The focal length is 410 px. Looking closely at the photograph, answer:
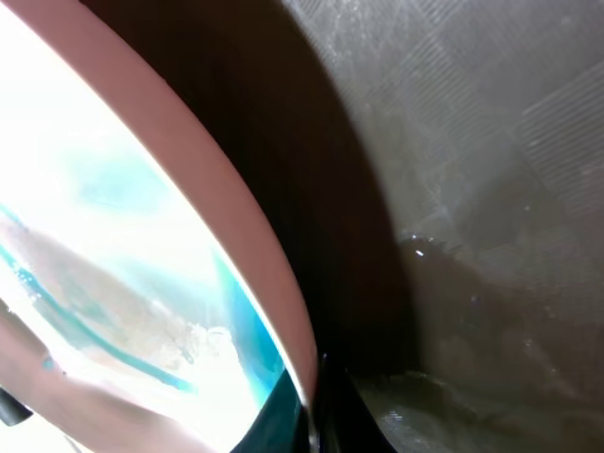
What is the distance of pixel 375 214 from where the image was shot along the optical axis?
63 mm

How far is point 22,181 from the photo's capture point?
0.405 feet

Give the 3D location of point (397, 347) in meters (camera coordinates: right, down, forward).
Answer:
(0.018, 0.023, 0.076)

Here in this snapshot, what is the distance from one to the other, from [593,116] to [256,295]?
0.162 ft

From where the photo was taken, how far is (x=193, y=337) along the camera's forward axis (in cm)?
12.2

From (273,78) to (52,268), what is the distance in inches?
4.76

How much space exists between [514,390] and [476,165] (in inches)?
1.47

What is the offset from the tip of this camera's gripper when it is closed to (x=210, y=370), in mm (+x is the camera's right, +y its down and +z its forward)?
(-31, 9, 30)

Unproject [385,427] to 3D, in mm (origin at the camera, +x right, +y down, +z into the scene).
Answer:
(20, 47, 94)

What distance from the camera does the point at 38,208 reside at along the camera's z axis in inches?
5.01

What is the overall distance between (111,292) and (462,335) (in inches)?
4.37

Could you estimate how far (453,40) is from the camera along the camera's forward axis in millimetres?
42

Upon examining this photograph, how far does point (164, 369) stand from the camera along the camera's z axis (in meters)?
0.142

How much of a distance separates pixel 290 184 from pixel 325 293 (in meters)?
0.025

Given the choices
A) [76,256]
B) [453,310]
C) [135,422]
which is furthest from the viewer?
[135,422]

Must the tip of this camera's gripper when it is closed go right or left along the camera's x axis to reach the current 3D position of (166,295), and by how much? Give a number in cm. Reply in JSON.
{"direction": "left", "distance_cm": 4.1}

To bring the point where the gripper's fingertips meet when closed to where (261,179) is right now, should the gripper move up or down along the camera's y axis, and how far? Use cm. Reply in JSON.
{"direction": "up", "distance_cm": 4.4}

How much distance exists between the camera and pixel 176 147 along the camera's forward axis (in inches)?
2.49

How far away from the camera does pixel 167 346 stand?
132 mm

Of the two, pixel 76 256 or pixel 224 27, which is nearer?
pixel 224 27

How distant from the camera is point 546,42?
0.036 meters

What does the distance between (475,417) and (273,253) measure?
0.150 ft

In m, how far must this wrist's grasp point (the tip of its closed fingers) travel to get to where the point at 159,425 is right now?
0.094

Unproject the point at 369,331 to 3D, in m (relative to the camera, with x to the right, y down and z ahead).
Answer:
(0.013, 0.021, 0.080)

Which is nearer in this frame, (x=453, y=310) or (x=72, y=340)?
(x=453, y=310)

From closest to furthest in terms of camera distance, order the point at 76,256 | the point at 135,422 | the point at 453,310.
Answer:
the point at 453,310 < the point at 76,256 < the point at 135,422
